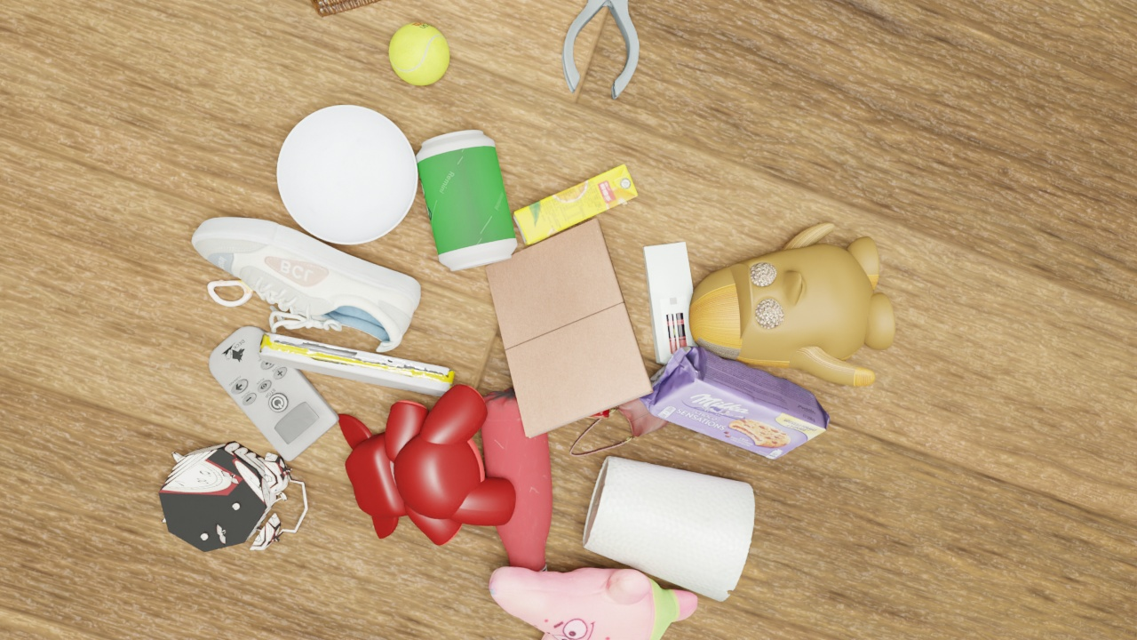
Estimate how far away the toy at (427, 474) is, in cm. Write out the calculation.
Endpoints: (369, 516), (509, 480)
Physical size ≈ 15.6 cm
Size in the image = √((509 - 369)² + (516 - 480)²) = 145 px
Focal length ≈ 820 px
Depth = focal length · physical size / size in the image = 820 · 15.6 / 145 = 88.2 cm
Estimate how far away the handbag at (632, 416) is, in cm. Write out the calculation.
Endpoints: (570, 454), (656, 416)
Physical size ≈ 11.0 cm
Size in the image = √((656 - 570)² + (454 - 416)²) = 94 px
Depth = focal length · physical size / size in the image = 820 · 11.0 / 94 = 96.0 cm
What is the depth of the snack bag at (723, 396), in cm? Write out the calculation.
Endpoints: (660, 372), (823, 432)
Physical size ≈ 19.3 cm
Size in the image = √((823 - 660)² + (432 - 372)²) = 174 px
Depth = focal length · physical size / size in the image = 820 · 19.3 / 174 = 91.0 cm
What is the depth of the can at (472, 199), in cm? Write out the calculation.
Endpoints: (448, 133), (480, 266)
Physical size ≈ 15.0 cm
Size in the image = √((480 - 448)² + (266 - 133)²) = 137 px
Depth = focal length · physical size / size in the image = 820 · 15.0 / 137 = 89.8 cm
